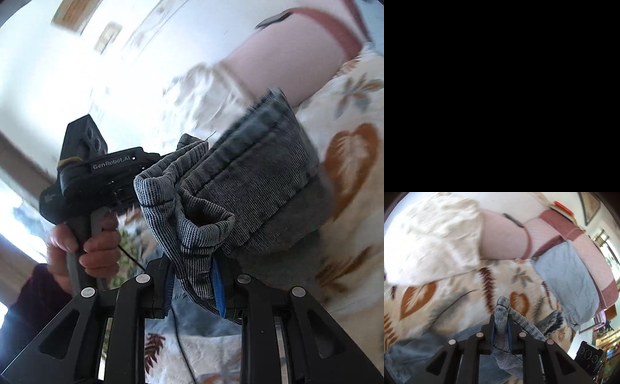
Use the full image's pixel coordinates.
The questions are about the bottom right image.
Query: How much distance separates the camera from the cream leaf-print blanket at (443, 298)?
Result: 237 mm
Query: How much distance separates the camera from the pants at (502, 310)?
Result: 114 mm
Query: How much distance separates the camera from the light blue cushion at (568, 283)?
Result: 491 mm
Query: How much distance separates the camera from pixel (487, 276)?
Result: 366 mm
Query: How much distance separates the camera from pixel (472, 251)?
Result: 285 mm
